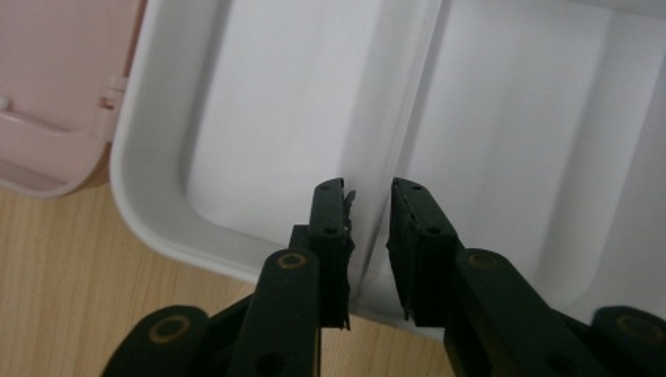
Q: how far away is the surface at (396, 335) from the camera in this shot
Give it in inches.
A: 8.8 inches
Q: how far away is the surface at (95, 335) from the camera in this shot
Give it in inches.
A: 9.5 inches
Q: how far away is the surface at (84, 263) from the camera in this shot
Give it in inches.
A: 9.5 inches
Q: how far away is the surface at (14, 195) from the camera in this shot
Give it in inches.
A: 9.6 inches
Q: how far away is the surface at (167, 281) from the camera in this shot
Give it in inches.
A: 9.3 inches
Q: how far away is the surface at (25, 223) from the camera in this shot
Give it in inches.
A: 9.6 inches
